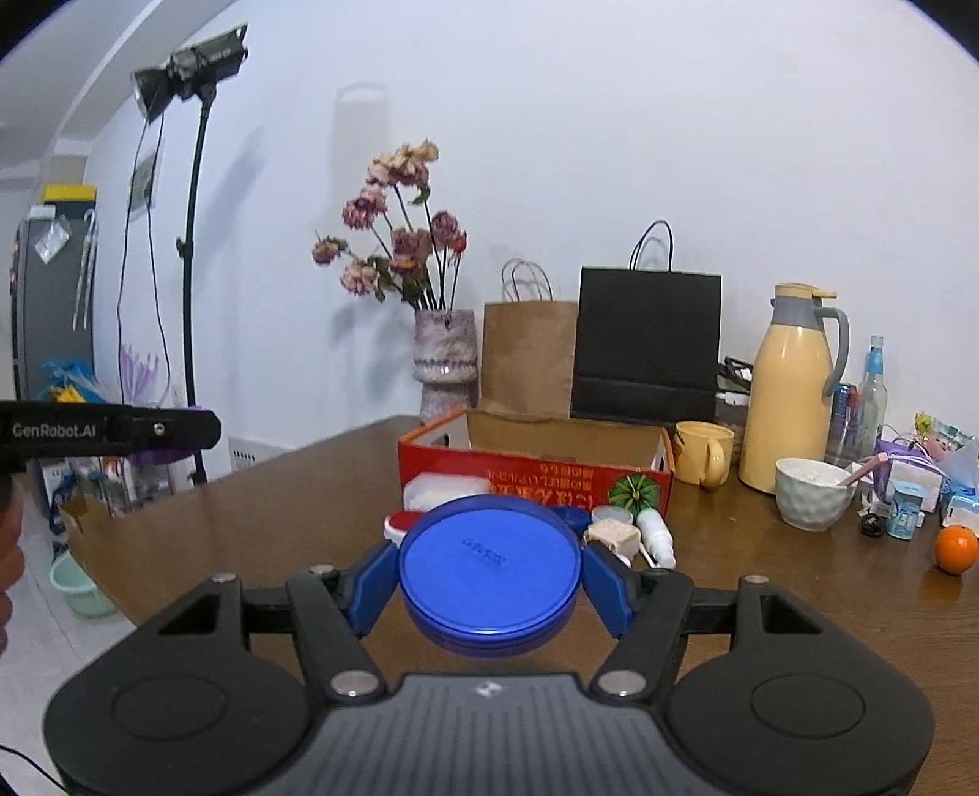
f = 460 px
The span of the blue round lid at (490, 567) from edge to edge is 53 millimeters.
The blue round lid at (490, 567) appears at a camera distance of 132 millimeters.
